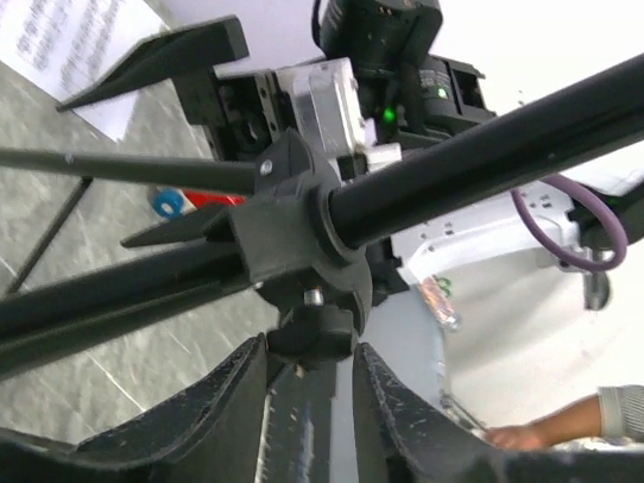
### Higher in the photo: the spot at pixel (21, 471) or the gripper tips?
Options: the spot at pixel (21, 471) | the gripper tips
the gripper tips

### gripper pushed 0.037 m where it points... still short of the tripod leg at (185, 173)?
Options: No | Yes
Yes

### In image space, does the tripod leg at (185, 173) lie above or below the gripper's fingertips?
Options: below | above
above

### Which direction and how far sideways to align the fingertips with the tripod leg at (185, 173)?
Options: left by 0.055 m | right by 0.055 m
left by 0.055 m

